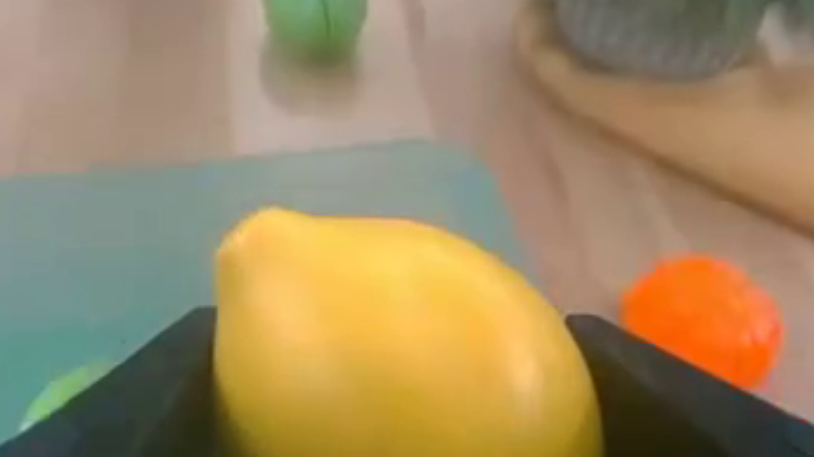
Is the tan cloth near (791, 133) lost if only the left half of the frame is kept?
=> yes
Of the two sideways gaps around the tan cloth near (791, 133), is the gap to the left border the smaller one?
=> no
